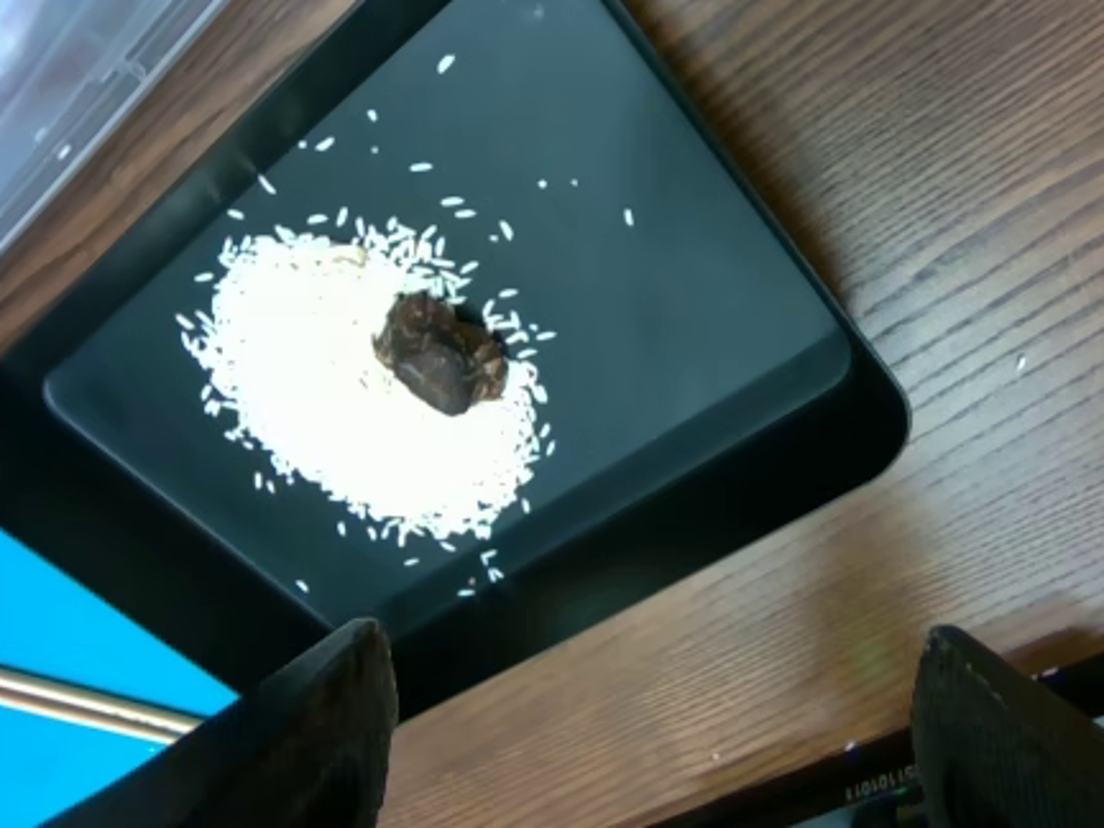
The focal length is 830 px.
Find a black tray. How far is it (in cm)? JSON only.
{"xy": [716, 458], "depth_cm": 29.6}
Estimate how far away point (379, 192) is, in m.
0.25
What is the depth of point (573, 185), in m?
0.25
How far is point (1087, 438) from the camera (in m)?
0.29
